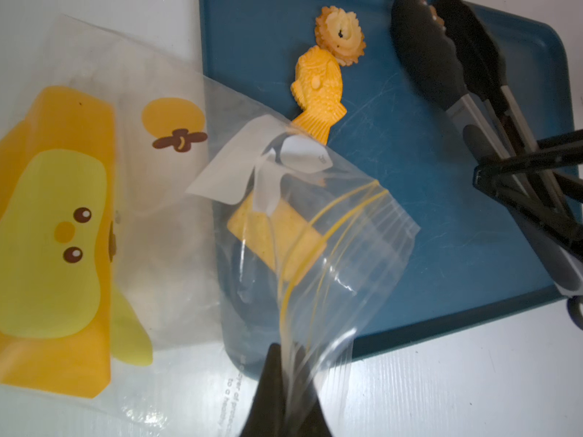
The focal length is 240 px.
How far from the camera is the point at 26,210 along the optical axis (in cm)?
10.0

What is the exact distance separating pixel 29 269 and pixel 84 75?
104mm

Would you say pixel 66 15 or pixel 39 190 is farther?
pixel 66 15

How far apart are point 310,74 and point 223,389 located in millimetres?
201

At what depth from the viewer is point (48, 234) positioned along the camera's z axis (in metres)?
0.103

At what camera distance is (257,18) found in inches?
6.63

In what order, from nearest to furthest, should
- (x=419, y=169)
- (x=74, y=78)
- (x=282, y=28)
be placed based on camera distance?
(x=74, y=78) < (x=282, y=28) < (x=419, y=169)

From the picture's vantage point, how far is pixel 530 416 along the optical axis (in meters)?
0.248

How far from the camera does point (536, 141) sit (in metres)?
0.185

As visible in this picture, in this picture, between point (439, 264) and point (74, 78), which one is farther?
point (439, 264)

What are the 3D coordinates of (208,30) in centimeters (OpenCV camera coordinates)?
(-5.4, -11.5, 15.7)

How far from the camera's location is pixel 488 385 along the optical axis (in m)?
0.232

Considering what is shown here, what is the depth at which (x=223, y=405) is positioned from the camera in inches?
6.19

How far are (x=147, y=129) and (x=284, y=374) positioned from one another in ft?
0.436

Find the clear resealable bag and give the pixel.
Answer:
(335, 264)

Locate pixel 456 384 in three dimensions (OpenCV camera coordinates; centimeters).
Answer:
(14.6, 13.8, 22.0)

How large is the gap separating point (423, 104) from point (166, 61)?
20.0 centimetres

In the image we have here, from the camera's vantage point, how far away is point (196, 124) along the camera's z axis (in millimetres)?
139
